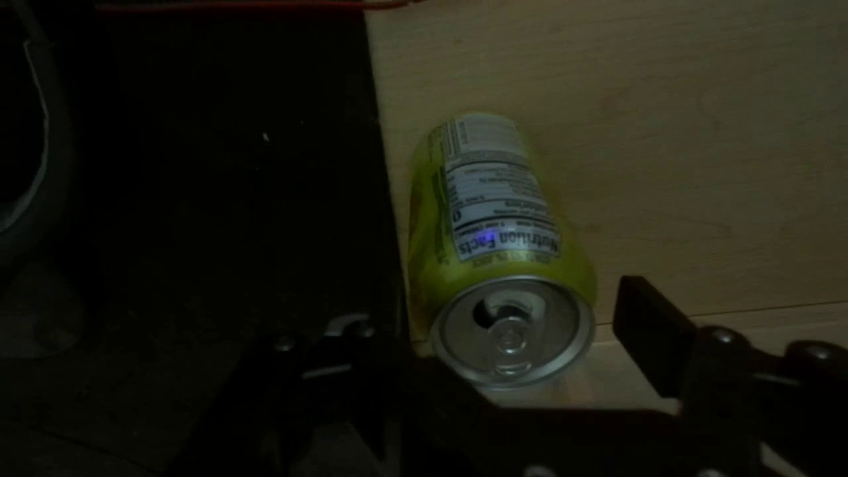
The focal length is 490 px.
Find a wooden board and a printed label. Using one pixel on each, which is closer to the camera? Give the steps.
Wooden board: pixel (676, 98), depth ≈ 23.5 cm
Printed label: pixel (501, 220), depth ≈ 16.3 cm
Comparison: 16.3 < 23.5
Closer to the camera: printed label
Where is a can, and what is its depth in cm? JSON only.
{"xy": [499, 267], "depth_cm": 15.0}
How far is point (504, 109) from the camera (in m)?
0.24
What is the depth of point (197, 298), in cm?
31.2
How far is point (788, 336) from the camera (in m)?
0.32
